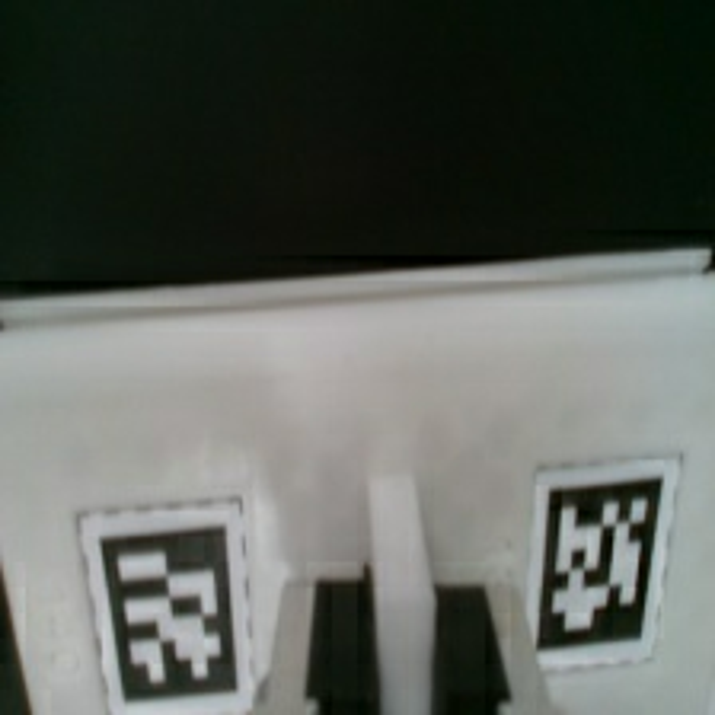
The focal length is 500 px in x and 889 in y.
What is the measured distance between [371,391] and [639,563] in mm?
54

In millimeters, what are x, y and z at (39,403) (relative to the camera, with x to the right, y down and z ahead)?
(-40, 4, 63)

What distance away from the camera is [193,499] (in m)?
0.077

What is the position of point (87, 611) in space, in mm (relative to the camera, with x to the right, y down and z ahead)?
(-42, 22, 77)

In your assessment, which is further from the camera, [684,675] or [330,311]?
[684,675]

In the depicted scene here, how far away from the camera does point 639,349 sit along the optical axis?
0.083m

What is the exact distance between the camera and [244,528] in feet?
0.268

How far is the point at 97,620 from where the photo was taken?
7.9 cm

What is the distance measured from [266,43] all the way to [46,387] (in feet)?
0.135

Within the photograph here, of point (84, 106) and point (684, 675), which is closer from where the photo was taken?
point (84, 106)

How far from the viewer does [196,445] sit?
7.2 cm

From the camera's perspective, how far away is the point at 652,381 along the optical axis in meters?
0.084

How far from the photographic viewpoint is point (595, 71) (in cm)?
8.3

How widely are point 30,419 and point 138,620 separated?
2.9 centimetres

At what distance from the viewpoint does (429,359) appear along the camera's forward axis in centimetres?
8.0

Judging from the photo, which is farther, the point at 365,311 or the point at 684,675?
the point at 684,675

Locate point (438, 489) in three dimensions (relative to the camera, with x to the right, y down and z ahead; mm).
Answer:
(13, 13, 85)

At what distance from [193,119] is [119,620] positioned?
4.7cm

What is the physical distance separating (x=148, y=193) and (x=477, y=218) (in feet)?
0.179

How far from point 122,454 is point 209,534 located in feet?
0.059

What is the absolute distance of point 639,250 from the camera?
0.298ft
